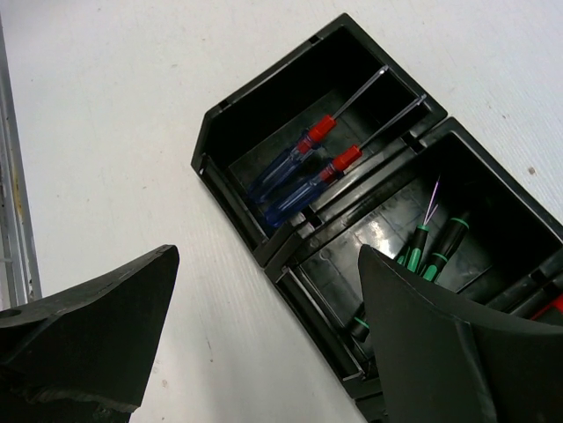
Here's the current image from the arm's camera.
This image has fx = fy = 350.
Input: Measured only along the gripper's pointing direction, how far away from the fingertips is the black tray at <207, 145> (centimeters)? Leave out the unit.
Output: 15.2
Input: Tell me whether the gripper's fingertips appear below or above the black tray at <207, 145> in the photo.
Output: below
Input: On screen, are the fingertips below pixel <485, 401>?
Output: no
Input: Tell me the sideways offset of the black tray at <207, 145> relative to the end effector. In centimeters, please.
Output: left: 5.9
